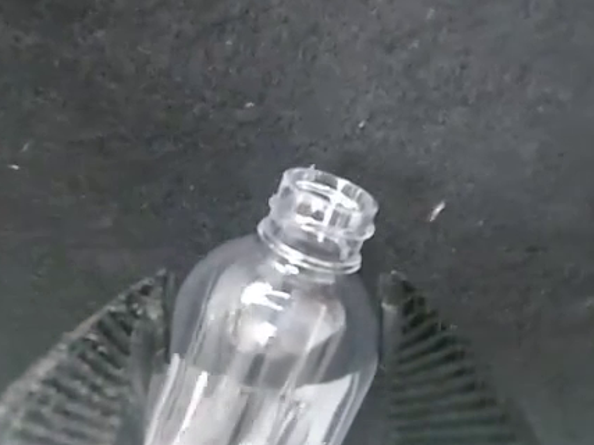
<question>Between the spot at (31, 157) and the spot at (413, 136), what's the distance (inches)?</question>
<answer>3 inches.</answer>
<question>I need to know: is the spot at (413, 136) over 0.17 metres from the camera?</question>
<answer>Nope.</answer>
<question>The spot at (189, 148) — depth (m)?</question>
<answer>0.14 metres.</answer>
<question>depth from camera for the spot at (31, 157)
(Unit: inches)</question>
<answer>5 inches.</answer>
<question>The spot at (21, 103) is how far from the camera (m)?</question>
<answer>0.13 metres.</answer>
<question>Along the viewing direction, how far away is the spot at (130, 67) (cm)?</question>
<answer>13 centimetres.</answer>
